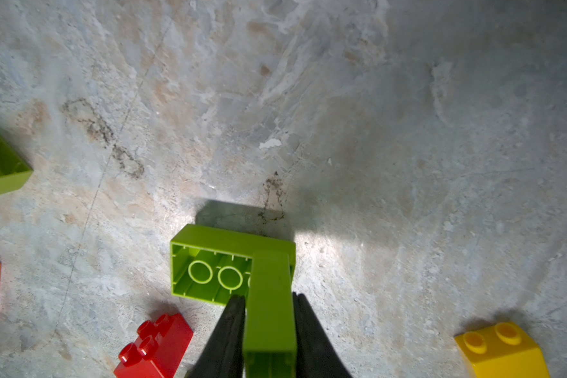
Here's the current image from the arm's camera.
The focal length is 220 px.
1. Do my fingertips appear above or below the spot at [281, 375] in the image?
above
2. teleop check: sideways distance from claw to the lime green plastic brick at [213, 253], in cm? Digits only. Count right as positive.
-2.8
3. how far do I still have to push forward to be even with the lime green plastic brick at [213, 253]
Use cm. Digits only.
2.6
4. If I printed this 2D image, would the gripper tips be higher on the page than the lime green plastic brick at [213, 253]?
no
